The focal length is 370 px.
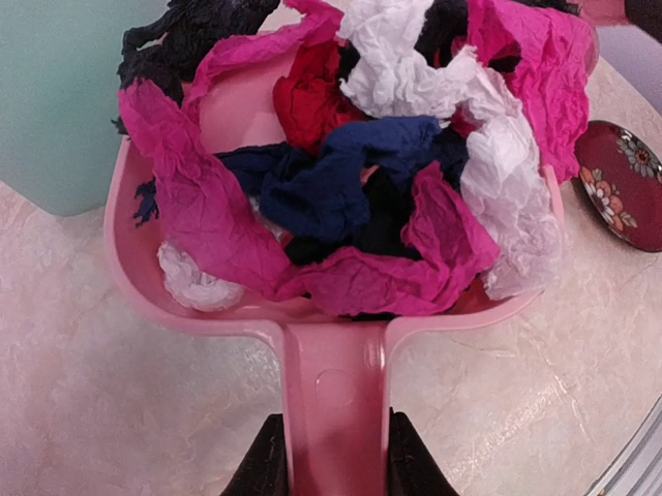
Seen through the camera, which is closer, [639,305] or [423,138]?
[423,138]

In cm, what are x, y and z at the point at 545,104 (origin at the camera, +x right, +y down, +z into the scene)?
(6.3, -4.2, 8.9)

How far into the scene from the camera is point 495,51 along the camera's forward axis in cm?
8.7

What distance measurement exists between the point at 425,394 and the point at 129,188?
222mm

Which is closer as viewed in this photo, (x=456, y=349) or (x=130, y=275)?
(x=130, y=275)

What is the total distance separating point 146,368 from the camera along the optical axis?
243 millimetres

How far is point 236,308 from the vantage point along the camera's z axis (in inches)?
3.95

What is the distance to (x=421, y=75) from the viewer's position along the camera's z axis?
88 mm

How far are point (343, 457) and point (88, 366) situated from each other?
26.6 cm

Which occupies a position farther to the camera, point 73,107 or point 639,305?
point 639,305

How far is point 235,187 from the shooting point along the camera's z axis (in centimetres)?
9.4

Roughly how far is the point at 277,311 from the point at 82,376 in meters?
0.251

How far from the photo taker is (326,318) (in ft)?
0.302

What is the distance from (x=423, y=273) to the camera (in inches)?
3.33

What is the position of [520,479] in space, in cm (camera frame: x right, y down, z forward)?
(14.0, 17.1, 20.7)

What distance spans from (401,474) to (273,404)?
189 millimetres

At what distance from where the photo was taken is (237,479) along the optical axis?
0.062 metres
